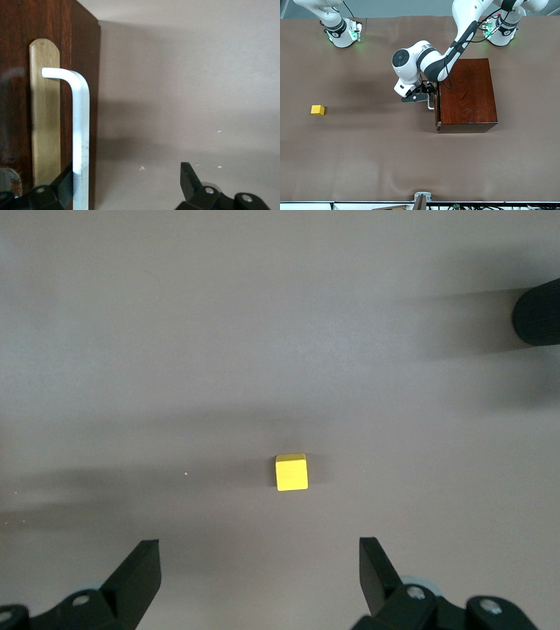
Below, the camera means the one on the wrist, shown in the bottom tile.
So if I just push forward from here, do I pass within 0.05 m of the block at (290, 470)? Reply YES or NO.
NO.
Approach-axis distance from fingertips to the block at (290, 470), please. Tell me briefly.
0.377 m from the fingertips.
